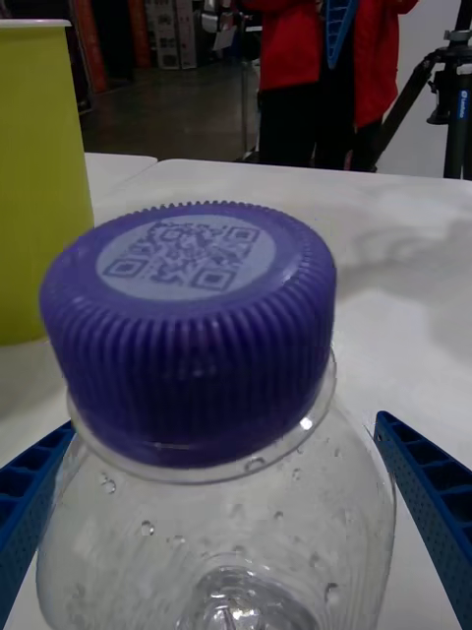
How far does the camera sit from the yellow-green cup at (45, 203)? Around 29.5cm.
